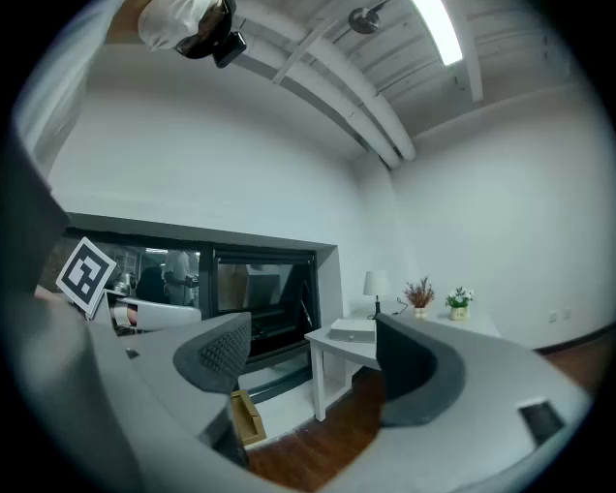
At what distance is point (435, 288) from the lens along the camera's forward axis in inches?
44.66

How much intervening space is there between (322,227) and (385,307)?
3.045 feet

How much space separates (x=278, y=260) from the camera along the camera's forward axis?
1.164 meters

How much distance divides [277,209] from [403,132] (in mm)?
1407

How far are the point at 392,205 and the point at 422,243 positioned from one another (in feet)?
1.669

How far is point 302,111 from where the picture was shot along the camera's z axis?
42.54 inches

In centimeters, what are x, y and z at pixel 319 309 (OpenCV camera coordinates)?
(10.3, 59.0, 130.4)

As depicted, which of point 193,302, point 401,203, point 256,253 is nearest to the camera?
point 193,302

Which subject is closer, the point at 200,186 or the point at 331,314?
the point at 200,186

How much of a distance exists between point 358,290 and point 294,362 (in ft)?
3.050

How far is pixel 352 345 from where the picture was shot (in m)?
0.629

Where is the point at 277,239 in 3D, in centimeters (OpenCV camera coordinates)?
(-19.5, -4.3, 92.1)

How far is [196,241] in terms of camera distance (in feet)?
2.622

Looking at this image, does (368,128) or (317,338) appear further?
(368,128)

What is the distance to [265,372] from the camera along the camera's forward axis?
102.1 centimetres

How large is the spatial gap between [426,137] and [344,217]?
1.431 meters

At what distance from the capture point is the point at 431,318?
0.718m

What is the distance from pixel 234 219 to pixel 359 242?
1180 millimetres

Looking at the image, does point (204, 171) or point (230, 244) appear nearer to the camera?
point (204, 171)

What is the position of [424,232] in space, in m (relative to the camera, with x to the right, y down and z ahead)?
(1.207, -0.136, 1.267)

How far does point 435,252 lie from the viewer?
1.171 metres

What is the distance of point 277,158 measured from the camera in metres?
0.990

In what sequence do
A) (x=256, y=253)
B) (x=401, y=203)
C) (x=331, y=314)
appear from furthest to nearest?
(x=401, y=203)
(x=331, y=314)
(x=256, y=253)
